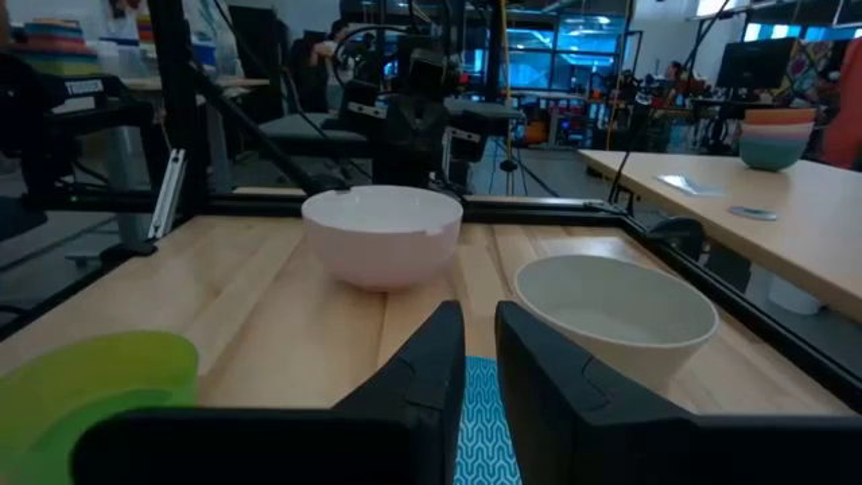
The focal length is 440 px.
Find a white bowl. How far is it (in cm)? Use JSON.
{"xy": [364, 236], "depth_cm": 42.9}
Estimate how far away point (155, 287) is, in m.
0.491
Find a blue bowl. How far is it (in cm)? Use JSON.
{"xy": [768, 155], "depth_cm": 115.3}
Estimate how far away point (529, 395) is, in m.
0.079
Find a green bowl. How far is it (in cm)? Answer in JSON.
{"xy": [117, 372], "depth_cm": 32.4}
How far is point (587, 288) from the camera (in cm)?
46.1
